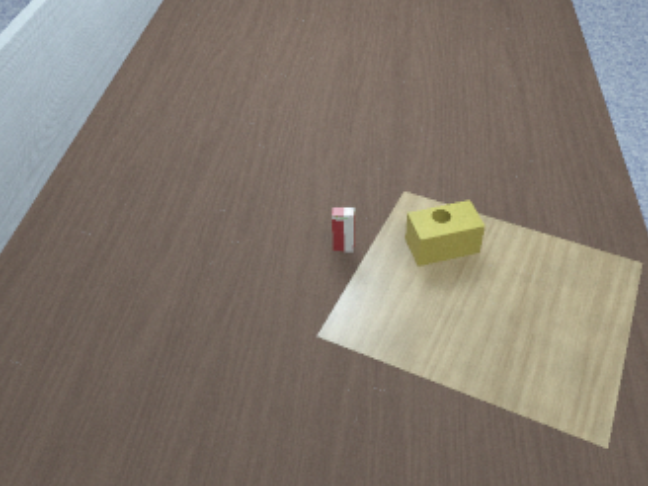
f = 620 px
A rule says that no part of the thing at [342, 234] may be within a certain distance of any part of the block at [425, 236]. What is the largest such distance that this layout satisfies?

70 mm

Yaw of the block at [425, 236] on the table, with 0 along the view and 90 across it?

78 deg

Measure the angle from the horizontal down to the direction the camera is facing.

47 deg

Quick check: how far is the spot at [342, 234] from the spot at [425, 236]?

109 mm

